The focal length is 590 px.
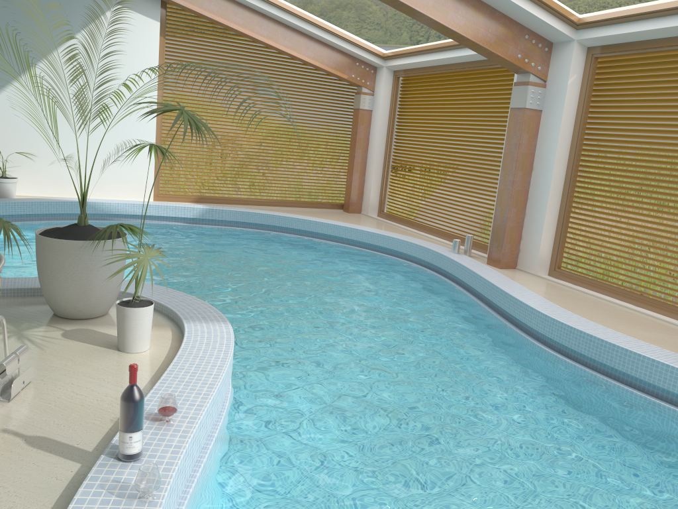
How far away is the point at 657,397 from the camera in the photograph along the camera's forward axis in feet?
15.8

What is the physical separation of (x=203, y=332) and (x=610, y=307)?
4673 mm

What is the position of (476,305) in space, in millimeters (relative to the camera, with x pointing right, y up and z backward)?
(1665, -622, -7117)

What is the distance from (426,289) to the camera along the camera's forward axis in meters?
7.66

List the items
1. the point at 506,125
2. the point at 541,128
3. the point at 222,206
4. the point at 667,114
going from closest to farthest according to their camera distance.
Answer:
the point at 667,114
the point at 541,128
the point at 506,125
the point at 222,206

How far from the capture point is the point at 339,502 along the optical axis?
3.01m

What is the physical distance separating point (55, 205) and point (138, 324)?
22.2 ft

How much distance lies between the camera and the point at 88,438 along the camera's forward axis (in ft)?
9.47

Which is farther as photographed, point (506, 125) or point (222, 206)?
point (222, 206)

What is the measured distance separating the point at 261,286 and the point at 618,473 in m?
4.42

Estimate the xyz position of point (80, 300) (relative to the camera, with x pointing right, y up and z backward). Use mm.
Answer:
(-1937, -345, -4400)

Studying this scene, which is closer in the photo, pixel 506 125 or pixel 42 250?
pixel 42 250

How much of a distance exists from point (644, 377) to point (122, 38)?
31.9 feet

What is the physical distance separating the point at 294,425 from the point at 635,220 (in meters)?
5.39

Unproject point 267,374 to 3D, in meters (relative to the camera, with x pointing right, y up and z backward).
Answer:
(-0.55, -0.92, -4.50)

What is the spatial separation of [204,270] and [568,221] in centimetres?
484

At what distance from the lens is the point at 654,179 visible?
6.87m

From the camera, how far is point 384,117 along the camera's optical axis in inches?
476

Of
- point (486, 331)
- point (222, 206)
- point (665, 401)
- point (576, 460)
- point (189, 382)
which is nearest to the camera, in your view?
point (189, 382)

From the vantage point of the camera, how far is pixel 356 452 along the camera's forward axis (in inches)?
138

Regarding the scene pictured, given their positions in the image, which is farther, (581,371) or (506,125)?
(506,125)

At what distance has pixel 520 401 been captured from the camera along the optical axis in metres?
4.47

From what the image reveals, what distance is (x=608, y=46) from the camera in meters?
7.21
